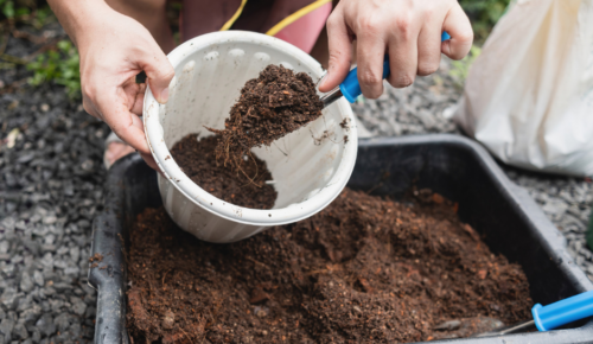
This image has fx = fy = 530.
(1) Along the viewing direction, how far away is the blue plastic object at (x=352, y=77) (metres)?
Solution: 0.369
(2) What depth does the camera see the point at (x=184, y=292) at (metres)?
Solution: 0.425
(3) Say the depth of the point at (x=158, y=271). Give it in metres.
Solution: 0.432
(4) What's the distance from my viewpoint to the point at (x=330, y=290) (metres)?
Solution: 0.434
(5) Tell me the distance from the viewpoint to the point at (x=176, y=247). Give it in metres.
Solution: 0.456
